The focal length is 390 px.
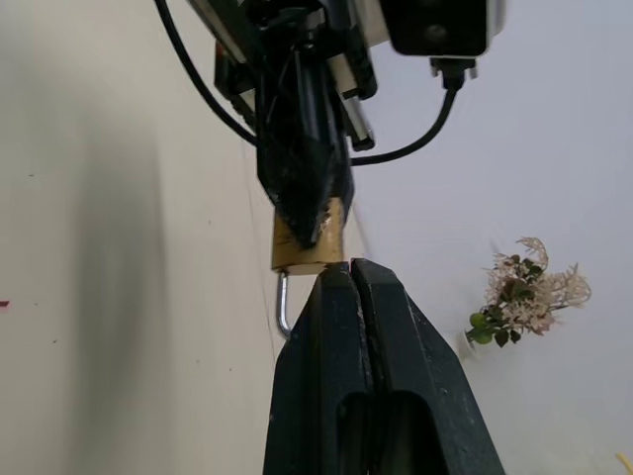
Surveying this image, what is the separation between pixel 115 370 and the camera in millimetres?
224

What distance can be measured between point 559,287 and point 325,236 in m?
0.599

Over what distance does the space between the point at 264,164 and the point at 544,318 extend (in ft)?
2.058

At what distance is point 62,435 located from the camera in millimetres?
186

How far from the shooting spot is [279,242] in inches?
4.85

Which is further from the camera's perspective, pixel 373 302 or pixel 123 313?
pixel 123 313

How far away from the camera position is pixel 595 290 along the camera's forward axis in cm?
57.7

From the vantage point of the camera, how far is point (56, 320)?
0.681 ft

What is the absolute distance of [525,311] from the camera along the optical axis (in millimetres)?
607

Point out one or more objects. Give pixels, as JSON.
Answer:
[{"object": "shackle", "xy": [284, 307]}]

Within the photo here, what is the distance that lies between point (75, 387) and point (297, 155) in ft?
0.582

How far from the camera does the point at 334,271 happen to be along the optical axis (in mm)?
84

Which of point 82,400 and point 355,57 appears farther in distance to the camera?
point 82,400

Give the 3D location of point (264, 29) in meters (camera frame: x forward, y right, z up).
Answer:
(0.125, -0.015, 0.067)

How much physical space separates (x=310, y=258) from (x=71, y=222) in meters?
0.196

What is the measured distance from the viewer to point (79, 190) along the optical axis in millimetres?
259

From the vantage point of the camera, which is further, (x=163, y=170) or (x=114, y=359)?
(x=163, y=170)

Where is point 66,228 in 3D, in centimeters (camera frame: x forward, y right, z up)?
(23.8, -15.0, 0.6)
